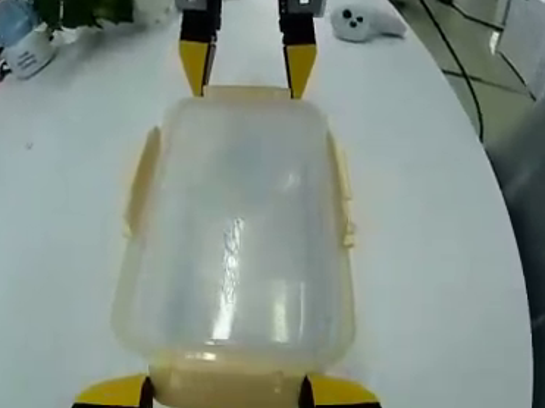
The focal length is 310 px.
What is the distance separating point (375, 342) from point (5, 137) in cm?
61.1

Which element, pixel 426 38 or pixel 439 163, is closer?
pixel 439 163

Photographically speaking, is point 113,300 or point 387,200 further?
point 387,200

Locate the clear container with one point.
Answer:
(234, 244)

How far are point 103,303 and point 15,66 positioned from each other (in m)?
0.65

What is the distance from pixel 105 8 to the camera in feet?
1.47

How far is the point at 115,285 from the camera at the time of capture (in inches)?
9.13

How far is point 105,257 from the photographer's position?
247 mm

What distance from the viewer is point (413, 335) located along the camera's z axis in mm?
201

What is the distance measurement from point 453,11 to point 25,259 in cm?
401.1

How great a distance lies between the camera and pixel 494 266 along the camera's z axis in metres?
0.23

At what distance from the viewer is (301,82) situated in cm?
20.5

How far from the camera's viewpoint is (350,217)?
0.26 metres

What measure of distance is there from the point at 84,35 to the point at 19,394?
76.3cm

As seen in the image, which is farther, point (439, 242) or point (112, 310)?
point (439, 242)

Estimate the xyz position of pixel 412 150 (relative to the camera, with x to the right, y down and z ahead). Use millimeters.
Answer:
(148, -58, 302)

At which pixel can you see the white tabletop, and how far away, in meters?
[25, 229], 0.270 meters

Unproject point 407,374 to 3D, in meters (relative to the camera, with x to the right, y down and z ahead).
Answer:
(0.102, 0.119, 0.185)

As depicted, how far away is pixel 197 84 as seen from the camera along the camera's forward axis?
202 mm
